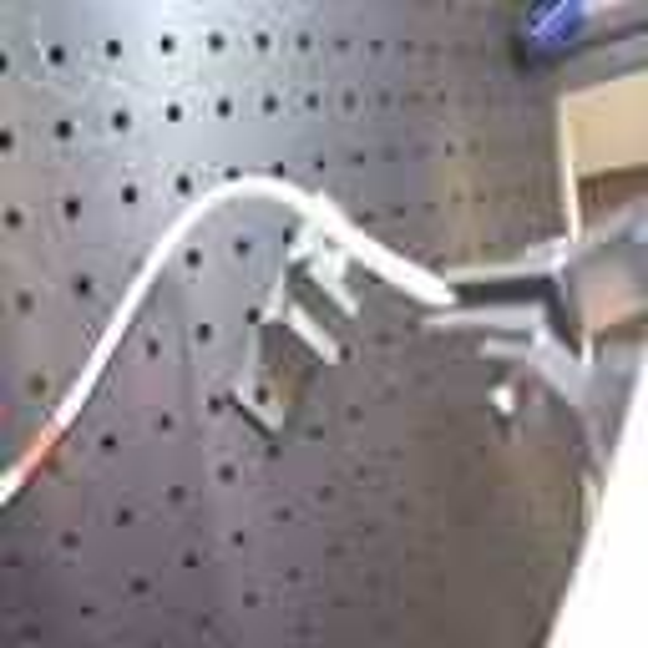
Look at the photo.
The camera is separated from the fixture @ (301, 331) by 8.8 inches.
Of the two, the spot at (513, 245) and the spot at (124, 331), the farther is the spot at (513, 245).
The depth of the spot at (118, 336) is 8.0 inches.
